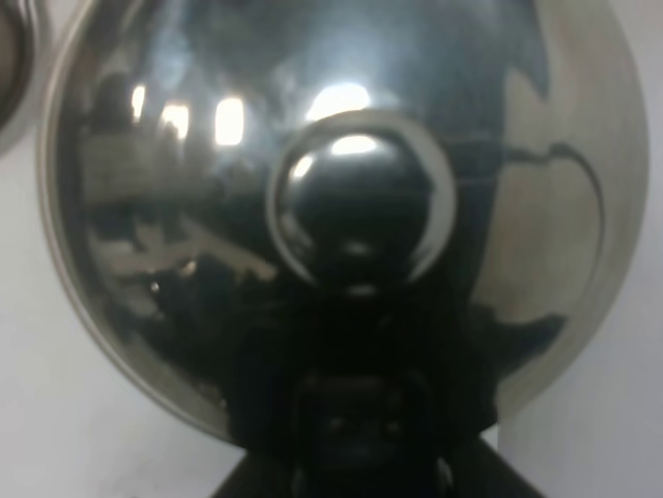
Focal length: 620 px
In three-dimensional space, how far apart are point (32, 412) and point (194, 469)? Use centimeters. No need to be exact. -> 7 cm
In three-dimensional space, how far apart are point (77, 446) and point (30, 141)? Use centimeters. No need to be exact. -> 11 cm
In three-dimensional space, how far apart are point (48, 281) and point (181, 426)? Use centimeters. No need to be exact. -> 8 cm
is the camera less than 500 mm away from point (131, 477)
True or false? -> true
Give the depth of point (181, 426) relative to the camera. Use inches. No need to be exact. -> 10 in
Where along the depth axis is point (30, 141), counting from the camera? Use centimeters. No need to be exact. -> 21 cm
